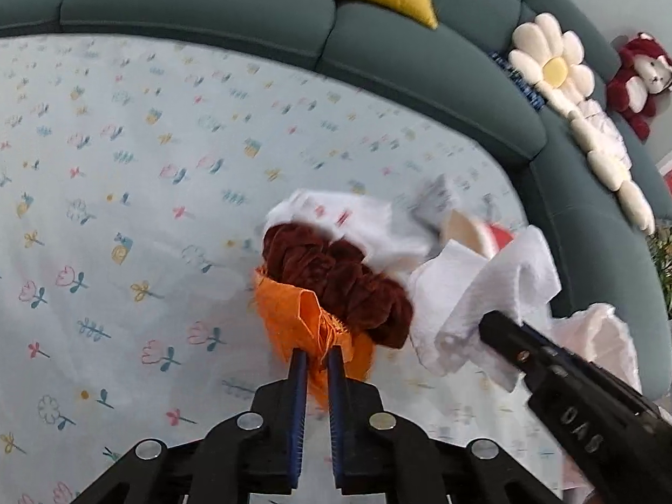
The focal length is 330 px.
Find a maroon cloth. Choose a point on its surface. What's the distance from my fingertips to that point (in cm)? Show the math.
Where the fingertips would meet: pixel (315, 357), depth ≈ 13.1 cm
Maroon cloth: pixel (301, 257), depth ≈ 15.5 cm
Forward = object depth − fingertip depth = 15.5 − 13.1 = 2.4 cm
Right of the fingertips ≈ -0.6 cm
Down from the fingertips ≈ -4.1 cm
Straight-line distance = √(forward² + right² + down²) = √(2.4² + (-0.6)² + (-4.1)²) = 4.8 cm
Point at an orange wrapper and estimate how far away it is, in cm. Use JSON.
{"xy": [295, 320], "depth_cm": 11.9}
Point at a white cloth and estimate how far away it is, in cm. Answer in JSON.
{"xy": [454, 288], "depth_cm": 18.5}
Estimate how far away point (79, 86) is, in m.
0.233
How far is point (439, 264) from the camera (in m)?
0.194
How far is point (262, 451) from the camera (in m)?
0.069
